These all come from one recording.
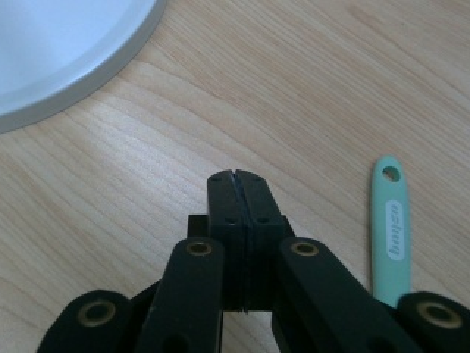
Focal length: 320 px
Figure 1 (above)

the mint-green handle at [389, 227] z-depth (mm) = 136
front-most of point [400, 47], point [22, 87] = point [22, 87]
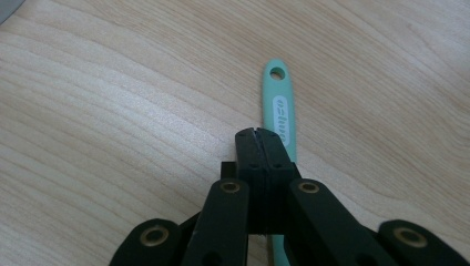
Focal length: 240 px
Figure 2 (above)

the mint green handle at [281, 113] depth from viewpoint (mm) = 116
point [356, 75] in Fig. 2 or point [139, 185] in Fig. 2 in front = point [139, 185] in Fig. 2
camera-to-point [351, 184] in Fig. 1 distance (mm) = 145
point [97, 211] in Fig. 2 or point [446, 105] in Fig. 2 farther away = point [446, 105] in Fig. 2
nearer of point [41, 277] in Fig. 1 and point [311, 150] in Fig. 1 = point [41, 277] in Fig. 1
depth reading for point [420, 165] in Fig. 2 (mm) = 119
